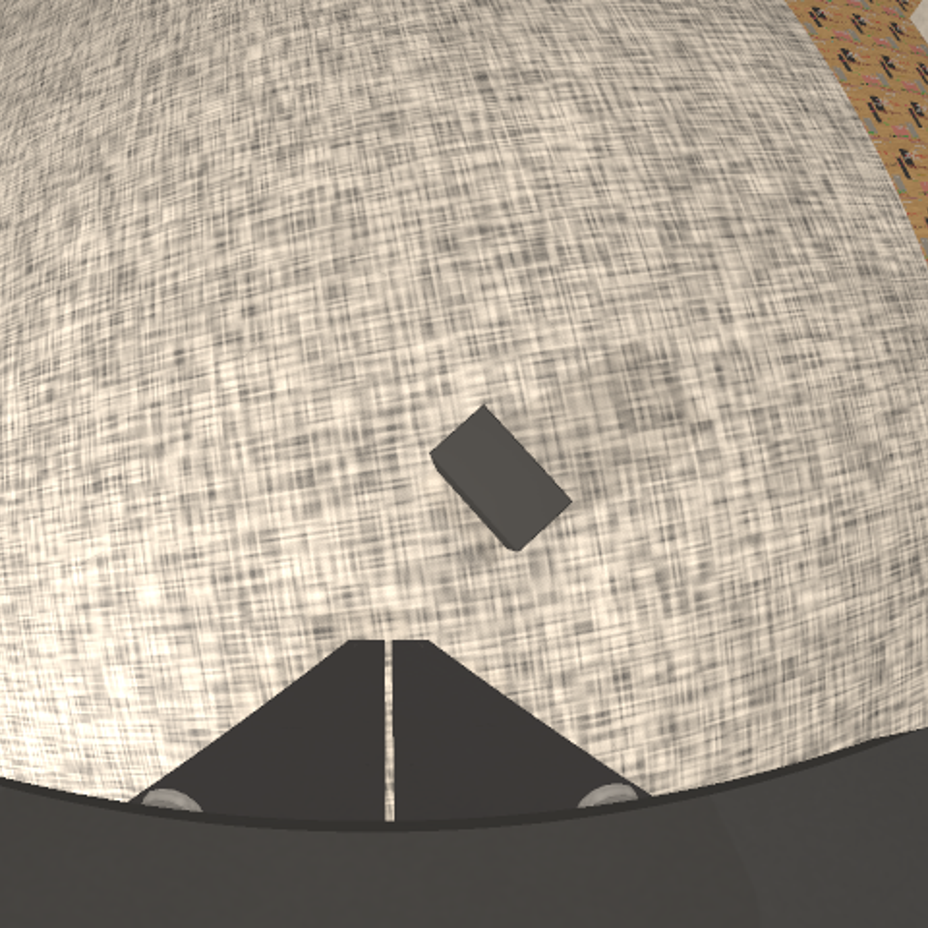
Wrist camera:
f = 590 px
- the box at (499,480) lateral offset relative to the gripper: 0.051 meters to the right
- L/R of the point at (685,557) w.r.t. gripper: right
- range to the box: 0.265 meters
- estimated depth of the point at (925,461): 0.301 meters
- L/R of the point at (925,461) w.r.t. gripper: right
